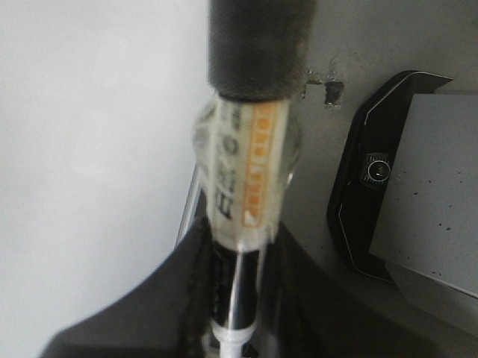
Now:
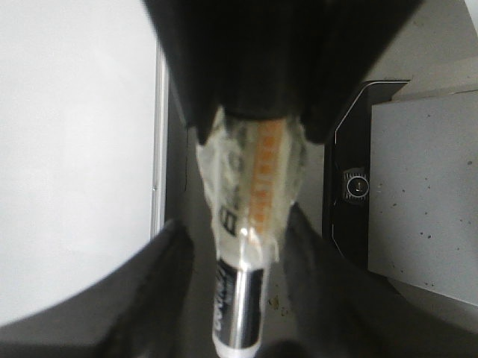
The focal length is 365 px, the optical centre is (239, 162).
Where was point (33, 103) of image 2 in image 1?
out of view
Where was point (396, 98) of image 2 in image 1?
[439, 92]
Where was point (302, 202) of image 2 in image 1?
[313, 176]
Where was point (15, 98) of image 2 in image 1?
out of view
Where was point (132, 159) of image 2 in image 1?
[201, 77]
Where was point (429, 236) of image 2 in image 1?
[448, 228]
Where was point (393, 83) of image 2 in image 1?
[438, 76]
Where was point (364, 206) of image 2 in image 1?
[380, 191]
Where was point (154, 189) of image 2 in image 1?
hidden
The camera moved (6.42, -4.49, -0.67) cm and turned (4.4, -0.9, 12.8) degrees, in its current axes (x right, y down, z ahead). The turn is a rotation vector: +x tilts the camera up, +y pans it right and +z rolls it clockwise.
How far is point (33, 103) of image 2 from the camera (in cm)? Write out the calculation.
Match in image 1: out of view, so can't triangulate
Depth ≈ 30.9 cm
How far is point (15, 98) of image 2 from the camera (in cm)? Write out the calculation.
Match in image 1: out of view, so can't triangulate
Depth ≈ 29.8 cm
